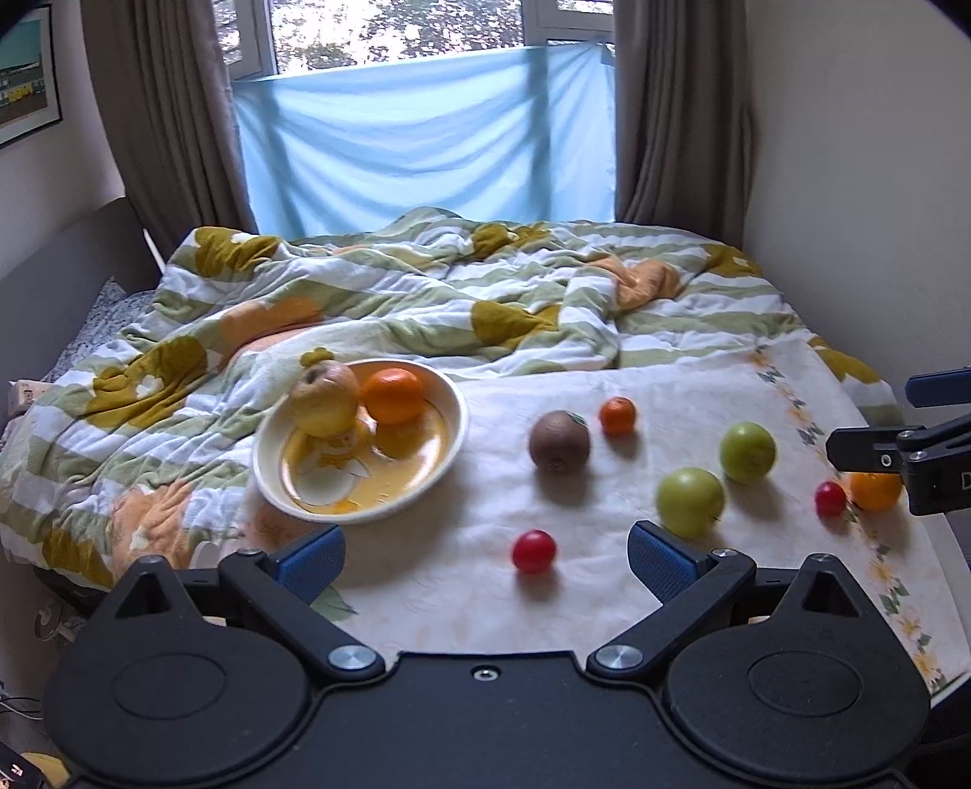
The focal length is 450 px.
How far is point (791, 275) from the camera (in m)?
1.023
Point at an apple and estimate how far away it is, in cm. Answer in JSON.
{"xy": [689, 499], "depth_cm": 29.3}
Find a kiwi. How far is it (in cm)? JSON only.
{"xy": [561, 436], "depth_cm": 35.1}
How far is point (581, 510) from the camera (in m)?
0.342
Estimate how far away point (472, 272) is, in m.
1.066
